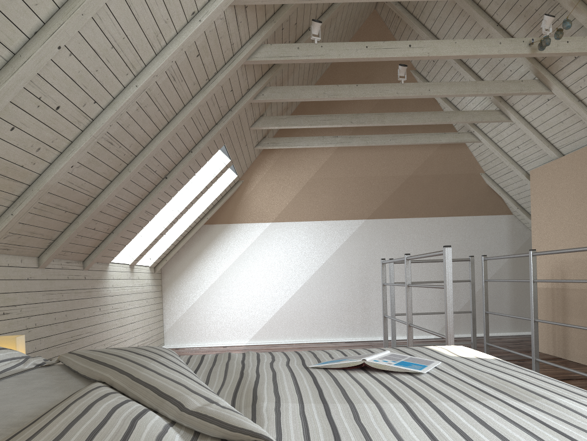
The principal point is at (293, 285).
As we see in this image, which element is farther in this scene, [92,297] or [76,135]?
[92,297]

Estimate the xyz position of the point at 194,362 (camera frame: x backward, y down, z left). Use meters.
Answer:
(-1.51, 0.23, 0.30)

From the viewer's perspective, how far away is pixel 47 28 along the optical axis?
145cm

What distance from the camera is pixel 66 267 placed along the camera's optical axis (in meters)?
2.99

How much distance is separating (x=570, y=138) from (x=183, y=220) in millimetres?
3334

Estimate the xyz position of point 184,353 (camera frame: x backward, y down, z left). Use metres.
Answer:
(-4.91, 0.65, 1.06)

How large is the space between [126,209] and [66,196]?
0.77 metres

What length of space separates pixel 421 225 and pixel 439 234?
0.74 feet

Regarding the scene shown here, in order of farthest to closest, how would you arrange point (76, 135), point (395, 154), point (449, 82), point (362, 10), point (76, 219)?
point (395, 154)
point (362, 10)
point (449, 82)
point (76, 219)
point (76, 135)

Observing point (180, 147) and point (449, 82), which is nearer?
point (180, 147)

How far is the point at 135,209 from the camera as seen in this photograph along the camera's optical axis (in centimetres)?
325

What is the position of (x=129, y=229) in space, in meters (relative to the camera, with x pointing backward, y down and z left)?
(-3.50, -0.39, 1.14)

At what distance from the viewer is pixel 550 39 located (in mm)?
2535

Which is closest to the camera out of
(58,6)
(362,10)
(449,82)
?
(58,6)

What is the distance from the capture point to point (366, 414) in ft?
2.69

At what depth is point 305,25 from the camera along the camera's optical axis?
10.4 ft

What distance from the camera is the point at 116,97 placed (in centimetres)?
205

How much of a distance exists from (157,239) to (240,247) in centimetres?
121

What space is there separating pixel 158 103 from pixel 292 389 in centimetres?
187

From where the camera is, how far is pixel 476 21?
3.42 metres

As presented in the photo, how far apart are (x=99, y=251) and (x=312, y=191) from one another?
2506 millimetres

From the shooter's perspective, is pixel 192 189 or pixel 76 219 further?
pixel 192 189

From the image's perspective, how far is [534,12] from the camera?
9.81 feet
